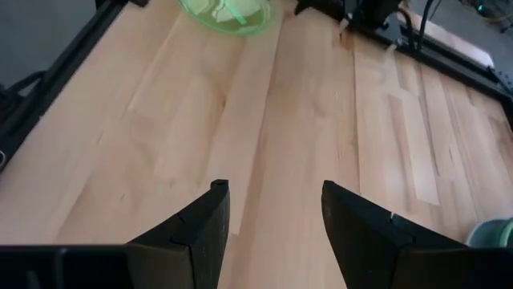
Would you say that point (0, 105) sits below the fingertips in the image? no
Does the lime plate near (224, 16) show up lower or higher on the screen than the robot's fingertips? higher
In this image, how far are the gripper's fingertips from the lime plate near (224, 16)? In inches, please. about 13.1 inches
